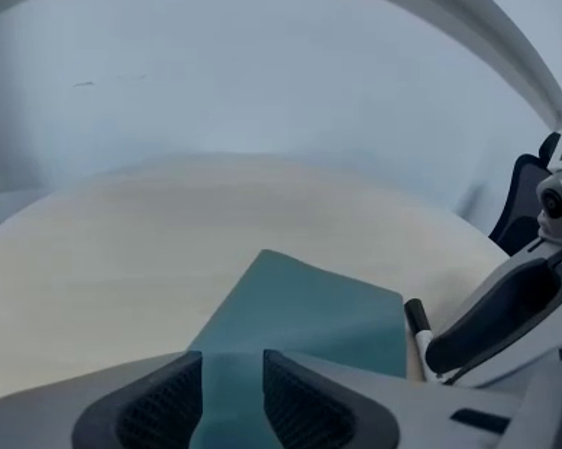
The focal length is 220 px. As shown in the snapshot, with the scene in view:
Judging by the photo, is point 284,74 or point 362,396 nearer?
point 362,396

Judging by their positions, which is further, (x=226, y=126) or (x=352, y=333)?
(x=226, y=126)

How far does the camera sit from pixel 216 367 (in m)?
0.126

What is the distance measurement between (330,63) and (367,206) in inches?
19.24

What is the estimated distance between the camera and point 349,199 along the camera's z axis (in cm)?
44.8

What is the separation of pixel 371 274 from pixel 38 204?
23.36 inches

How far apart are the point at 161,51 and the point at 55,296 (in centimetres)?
67.4

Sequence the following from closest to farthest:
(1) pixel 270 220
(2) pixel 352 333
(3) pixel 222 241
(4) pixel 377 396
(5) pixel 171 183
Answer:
(4) pixel 377 396, (2) pixel 352 333, (3) pixel 222 241, (1) pixel 270 220, (5) pixel 171 183

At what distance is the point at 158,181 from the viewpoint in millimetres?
412

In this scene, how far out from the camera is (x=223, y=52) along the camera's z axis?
0.531m

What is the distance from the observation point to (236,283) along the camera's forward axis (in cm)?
20.4

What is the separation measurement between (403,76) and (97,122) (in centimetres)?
101.3

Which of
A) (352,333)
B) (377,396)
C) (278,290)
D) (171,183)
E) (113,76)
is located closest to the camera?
(377,396)

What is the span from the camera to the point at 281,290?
198mm

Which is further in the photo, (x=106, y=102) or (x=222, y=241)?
(x=106, y=102)

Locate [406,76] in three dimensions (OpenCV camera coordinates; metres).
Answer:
(0.446, -0.512, 0.666)

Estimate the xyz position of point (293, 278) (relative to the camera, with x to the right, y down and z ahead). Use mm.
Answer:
(13, 54, 214)

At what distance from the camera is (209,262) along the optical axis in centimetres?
22.4

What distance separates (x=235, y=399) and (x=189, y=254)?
163 millimetres

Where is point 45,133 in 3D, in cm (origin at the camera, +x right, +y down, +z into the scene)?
(-77.1, -34.3, 46.4)

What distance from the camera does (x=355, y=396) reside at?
0.203 ft

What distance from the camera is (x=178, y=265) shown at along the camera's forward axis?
0.211 meters

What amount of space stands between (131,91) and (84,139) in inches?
9.01
